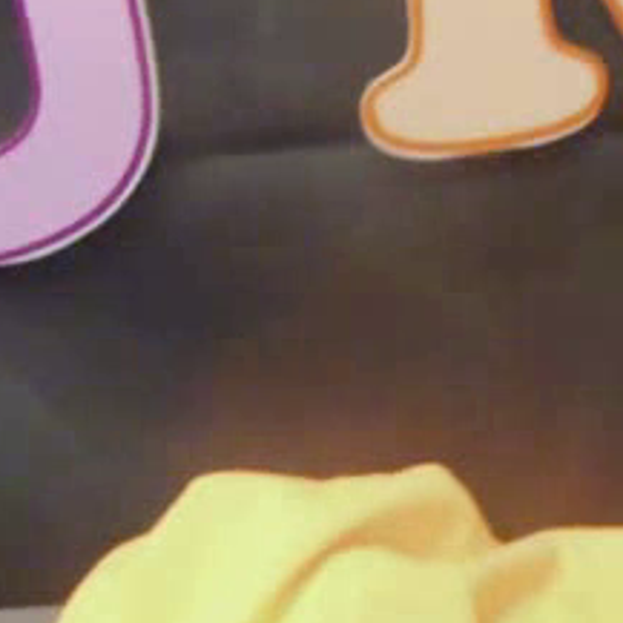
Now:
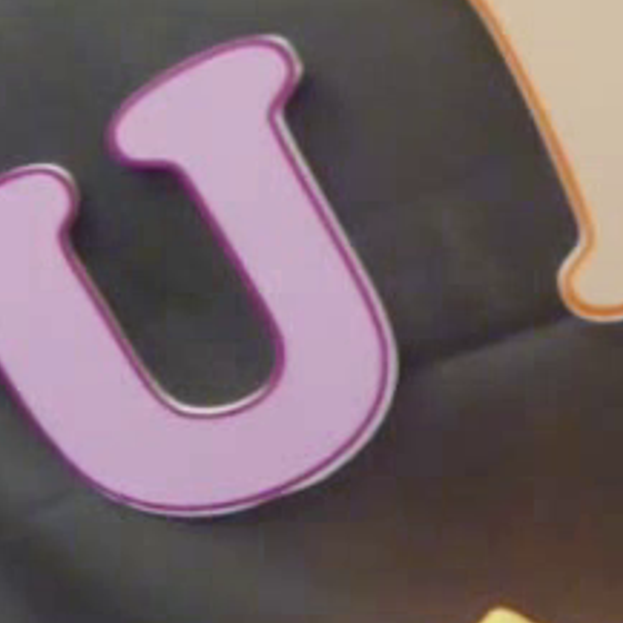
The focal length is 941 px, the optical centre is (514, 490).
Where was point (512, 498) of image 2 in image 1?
[243, 329]
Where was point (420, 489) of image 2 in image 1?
[146, 295]
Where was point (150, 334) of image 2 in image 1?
out of view
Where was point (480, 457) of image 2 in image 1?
[205, 280]
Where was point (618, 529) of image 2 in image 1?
[333, 397]
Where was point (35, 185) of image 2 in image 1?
out of view
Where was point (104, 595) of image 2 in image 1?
out of view
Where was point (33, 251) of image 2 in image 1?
out of view
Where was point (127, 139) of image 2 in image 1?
out of view
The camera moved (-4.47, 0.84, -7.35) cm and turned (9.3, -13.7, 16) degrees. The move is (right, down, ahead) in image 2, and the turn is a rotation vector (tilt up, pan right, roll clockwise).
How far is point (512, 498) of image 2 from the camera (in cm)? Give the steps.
In image 1: (243, 329)
Lens distortion: too large to triangulate
Estimated depth ≈ 59.7 cm
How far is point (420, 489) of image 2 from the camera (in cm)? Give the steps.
In image 1: (146, 295)
Lens distortion: too large to triangulate
Estimated depth ≈ 59.6 cm
